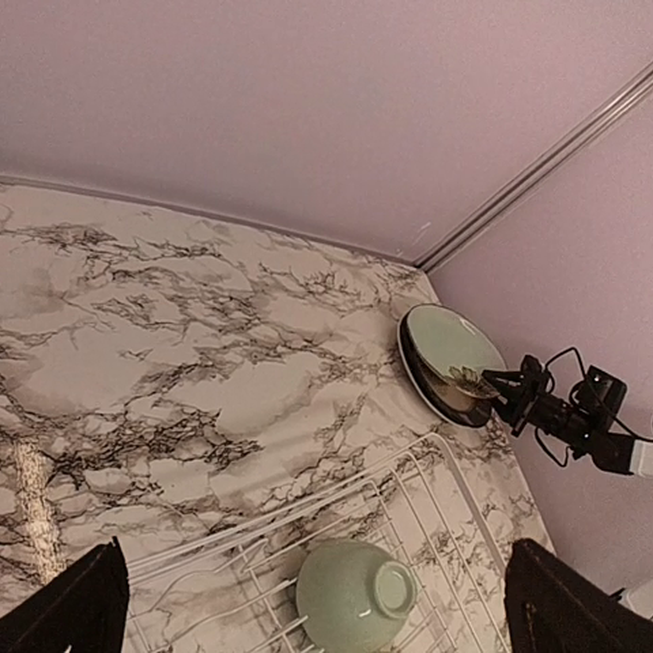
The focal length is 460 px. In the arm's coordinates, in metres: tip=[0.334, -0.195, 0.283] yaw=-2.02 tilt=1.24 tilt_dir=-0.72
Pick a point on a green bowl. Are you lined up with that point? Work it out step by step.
Green bowl: pixel (354, 592)
Spot straight below the gripper: (76, 612)
Error right in the picture ≈ 0.199 m
Error up in the picture ≈ 0.041 m
Picture right, in the arm's axes = (cos(yaw), sin(yaw)) = (cos(-2.02), sin(-2.02)) = (-0.434, -0.901)
Picture up, in the arm's axes = (-sin(yaw), cos(yaw)) = (0.901, -0.434)
Move = error right × picture right + error up × picture up = 0.199 × (-0.434, -0.901) + 0.041 × (0.901, -0.434) = (-0.049, -0.197) m
Target = tip + move = (0.334, -0.195) + (-0.049, -0.197) = (0.285, -0.392) m
Length of the move = √((-0.049)² + (-0.197)²) = 0.203 m
Lined up (within 0.02 m)? 0.203 ≥ 0.02, so no
